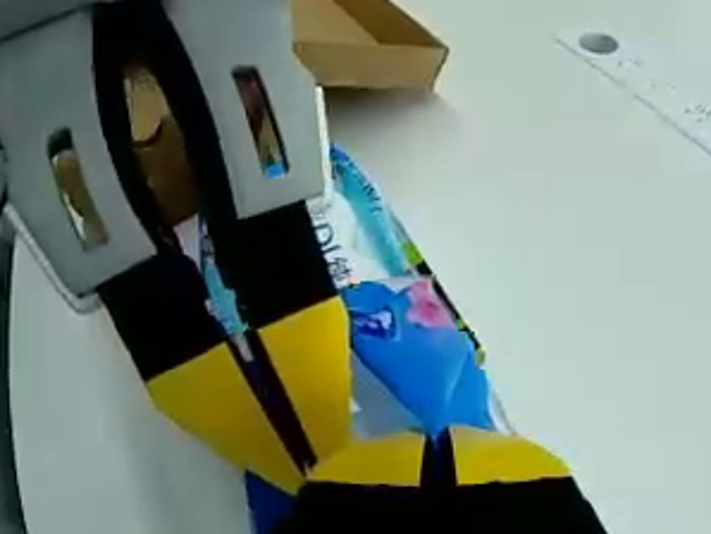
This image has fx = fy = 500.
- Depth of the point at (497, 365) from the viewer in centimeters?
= 26.2
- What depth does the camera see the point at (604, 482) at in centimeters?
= 21.1
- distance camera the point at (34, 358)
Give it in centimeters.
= 33.6
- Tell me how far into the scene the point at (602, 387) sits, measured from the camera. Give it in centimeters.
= 23.9
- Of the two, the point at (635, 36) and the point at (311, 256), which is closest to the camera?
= point at (311, 256)
